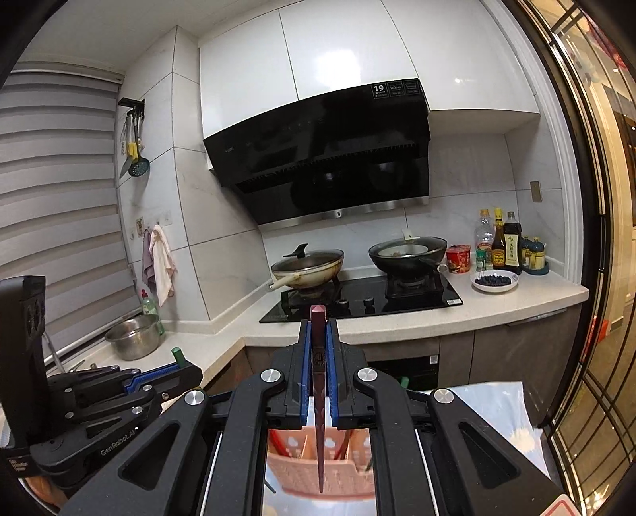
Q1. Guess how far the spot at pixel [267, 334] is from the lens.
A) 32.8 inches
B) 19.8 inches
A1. A

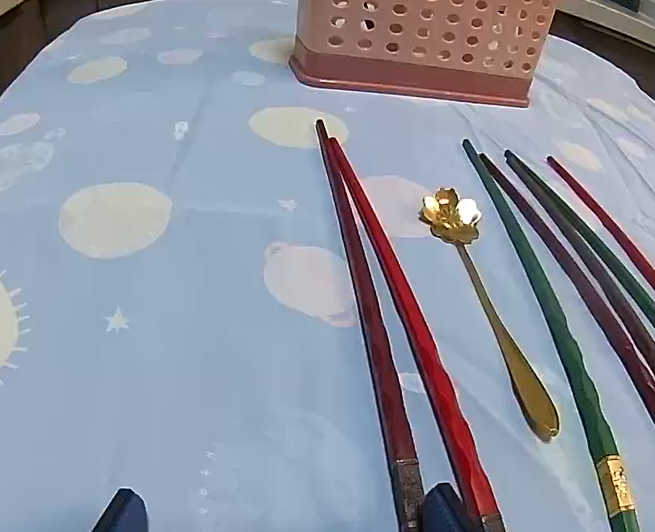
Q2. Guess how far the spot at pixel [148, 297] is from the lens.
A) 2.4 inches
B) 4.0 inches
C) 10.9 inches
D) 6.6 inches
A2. D

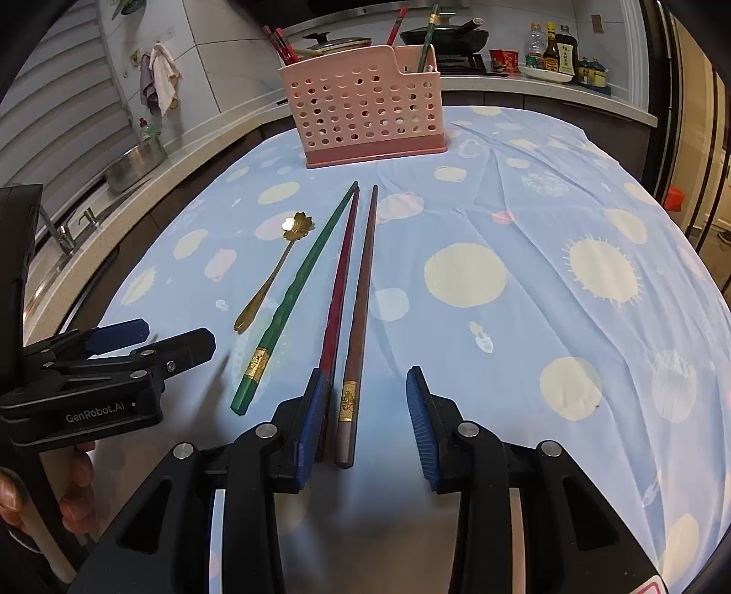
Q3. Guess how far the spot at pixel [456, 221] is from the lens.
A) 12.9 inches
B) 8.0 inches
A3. B

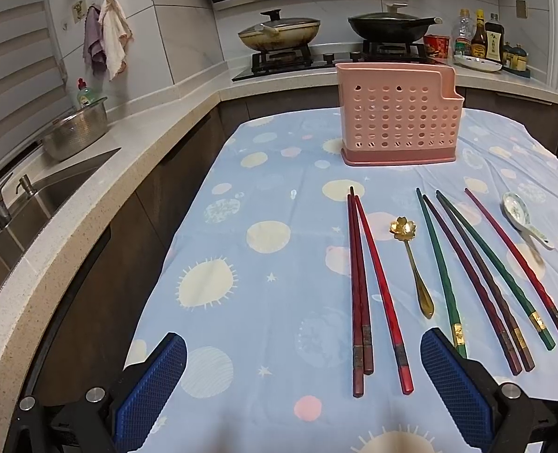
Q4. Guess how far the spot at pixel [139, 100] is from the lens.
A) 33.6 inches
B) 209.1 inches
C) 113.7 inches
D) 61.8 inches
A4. A

